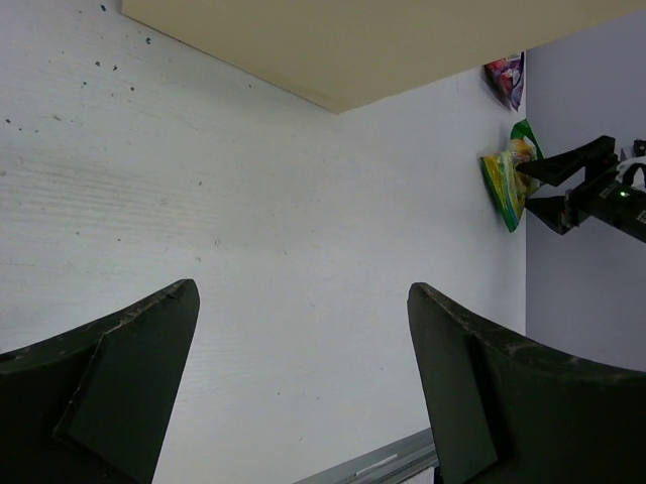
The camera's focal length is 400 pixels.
Judging by depth only, is point <273, 85> nearer to the viewer than point <210, 273>? -> No.
Estimate the distance that separates point <612, 79> and point <465, 418>. Roughly is fine. -> Approximately 0.87 metres.
Looking at this photo, what's the depth of point <263, 32>? Roughly is fine. -> Point <263, 32> sits about 0.27 metres away.
Can you tell how far point <612, 79> is from the camera? Roughly is fine. -> It's 0.71 metres away.
